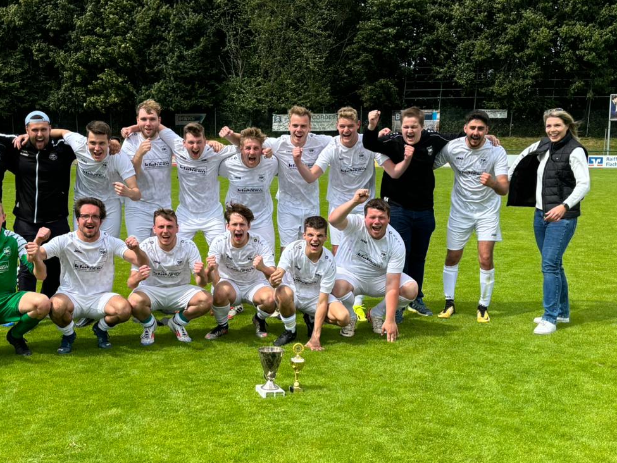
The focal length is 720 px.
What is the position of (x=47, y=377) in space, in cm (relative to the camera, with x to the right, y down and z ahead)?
(-198, 111, 528)

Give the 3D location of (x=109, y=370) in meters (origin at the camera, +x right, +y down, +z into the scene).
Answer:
(-1.56, 1.09, 5.49)

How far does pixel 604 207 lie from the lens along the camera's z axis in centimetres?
1739

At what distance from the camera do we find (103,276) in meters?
6.30

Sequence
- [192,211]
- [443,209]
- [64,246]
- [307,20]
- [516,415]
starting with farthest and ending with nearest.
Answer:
[307,20]
[443,209]
[192,211]
[64,246]
[516,415]

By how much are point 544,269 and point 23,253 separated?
15.6 ft

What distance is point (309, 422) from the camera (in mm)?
4535

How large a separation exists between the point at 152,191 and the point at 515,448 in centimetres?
473

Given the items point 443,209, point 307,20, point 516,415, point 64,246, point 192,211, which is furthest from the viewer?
point 307,20

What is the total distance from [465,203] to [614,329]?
1.83 m

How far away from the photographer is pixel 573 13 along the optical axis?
131 feet

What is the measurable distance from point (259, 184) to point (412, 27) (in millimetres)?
38374

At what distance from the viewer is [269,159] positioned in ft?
25.0

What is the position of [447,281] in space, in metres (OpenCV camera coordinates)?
(1.43, 0.52, 7.63)

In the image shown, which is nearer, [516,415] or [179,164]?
[516,415]

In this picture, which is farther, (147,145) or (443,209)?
(443,209)

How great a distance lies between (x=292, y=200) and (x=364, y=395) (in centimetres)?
320

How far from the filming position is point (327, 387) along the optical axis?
5225 mm

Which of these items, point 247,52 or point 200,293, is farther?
point 247,52

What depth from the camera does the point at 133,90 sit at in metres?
40.5

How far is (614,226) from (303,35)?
3036cm

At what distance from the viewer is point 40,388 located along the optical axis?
5027 mm

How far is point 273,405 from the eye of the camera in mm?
4808
